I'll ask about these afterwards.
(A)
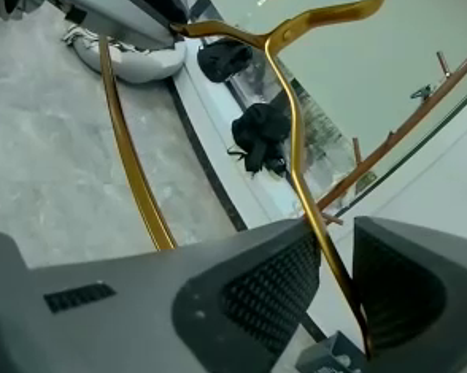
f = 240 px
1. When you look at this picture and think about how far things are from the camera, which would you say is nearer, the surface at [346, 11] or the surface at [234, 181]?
surface at [346, 11]
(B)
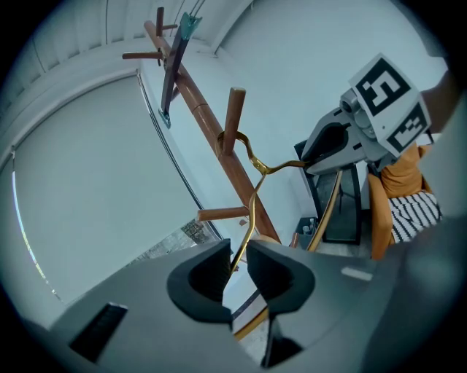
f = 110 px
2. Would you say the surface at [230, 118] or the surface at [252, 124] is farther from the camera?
surface at [252, 124]
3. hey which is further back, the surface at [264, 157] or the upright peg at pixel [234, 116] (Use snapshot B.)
surface at [264, 157]
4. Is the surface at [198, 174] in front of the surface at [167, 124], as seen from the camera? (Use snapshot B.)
No.
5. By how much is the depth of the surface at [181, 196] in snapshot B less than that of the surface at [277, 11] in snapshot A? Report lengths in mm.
781
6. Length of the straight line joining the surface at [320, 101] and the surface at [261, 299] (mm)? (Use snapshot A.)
1570
